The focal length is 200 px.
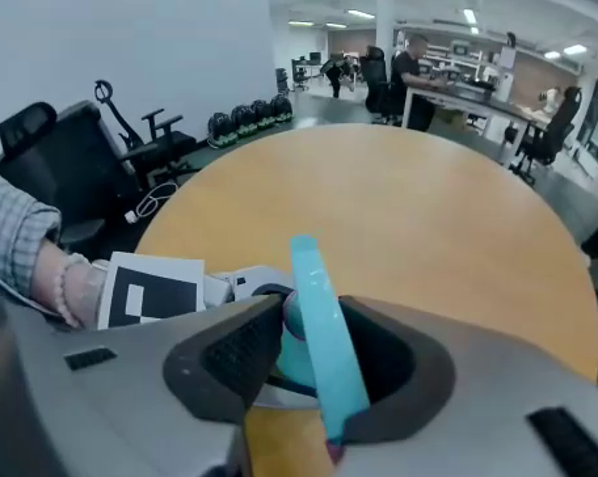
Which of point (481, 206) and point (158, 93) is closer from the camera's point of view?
point (481, 206)

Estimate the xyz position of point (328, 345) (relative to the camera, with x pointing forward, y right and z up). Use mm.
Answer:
(89, 13, -50)

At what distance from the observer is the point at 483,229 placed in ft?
1.040

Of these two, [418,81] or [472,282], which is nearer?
[472,282]

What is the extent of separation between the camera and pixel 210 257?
331 millimetres

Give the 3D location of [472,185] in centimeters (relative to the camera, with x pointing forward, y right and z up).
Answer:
(40.7, 46.3, 12.3)

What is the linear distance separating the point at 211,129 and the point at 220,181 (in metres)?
2.470

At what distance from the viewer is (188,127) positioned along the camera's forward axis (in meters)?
2.133

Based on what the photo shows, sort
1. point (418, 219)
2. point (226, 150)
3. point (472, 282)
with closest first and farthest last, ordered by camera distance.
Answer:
1. point (472, 282)
2. point (418, 219)
3. point (226, 150)

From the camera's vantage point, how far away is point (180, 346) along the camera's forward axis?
0.060 meters

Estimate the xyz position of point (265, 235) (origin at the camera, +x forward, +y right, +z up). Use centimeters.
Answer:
(36.0, -6.1, 0.5)

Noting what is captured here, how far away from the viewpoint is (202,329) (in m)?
0.073

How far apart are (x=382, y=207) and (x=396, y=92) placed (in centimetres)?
252.5

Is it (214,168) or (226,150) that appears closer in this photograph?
(214,168)

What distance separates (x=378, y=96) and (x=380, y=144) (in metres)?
2.294

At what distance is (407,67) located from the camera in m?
1.648

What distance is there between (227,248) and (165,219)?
0.624 feet

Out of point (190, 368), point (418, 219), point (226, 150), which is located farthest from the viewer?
point (226, 150)

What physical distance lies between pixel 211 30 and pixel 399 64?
8.171 ft

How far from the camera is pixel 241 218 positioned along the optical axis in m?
0.391

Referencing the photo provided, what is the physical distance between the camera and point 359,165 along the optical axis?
19.31 inches

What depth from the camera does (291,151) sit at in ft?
1.870

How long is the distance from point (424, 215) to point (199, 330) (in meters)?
0.418
